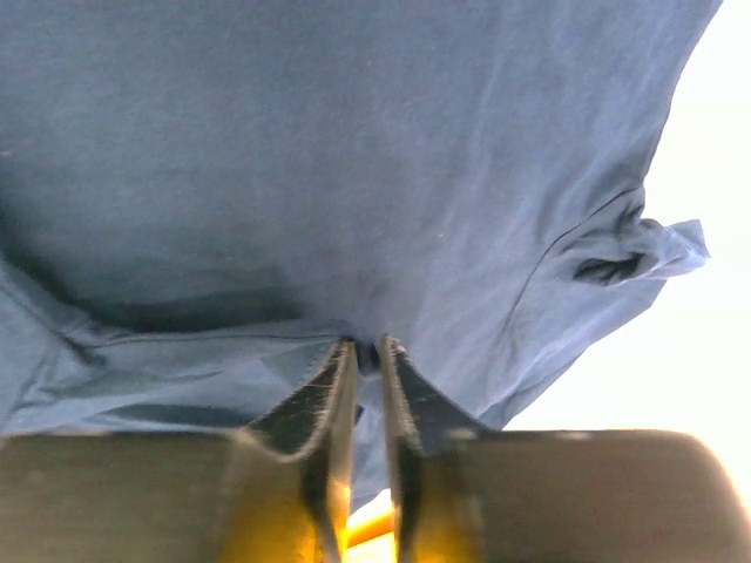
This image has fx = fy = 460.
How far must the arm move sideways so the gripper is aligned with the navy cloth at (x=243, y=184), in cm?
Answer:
left by 3.3
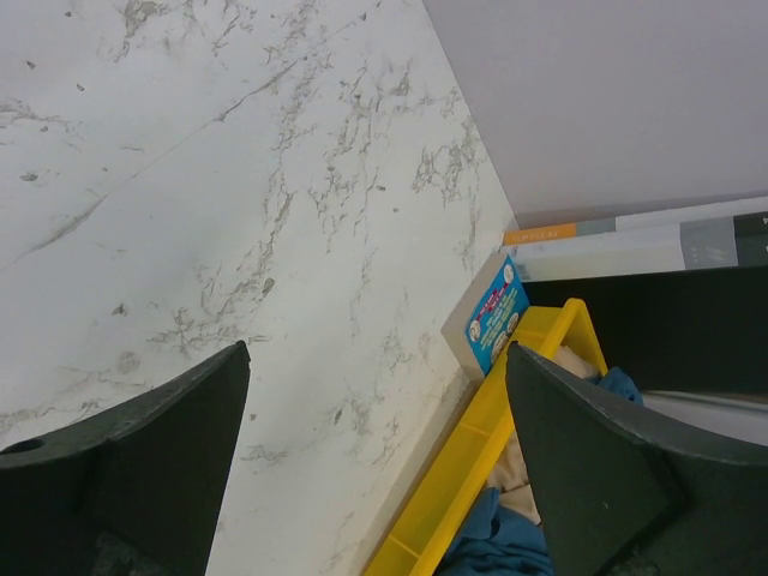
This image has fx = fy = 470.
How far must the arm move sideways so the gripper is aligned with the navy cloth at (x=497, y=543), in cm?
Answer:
right by 10.3
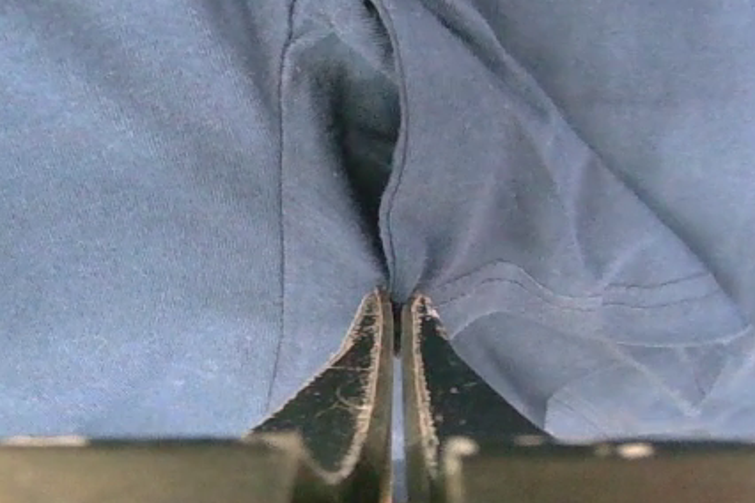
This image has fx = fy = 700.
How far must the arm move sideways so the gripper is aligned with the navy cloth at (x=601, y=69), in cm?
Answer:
right by 4.6
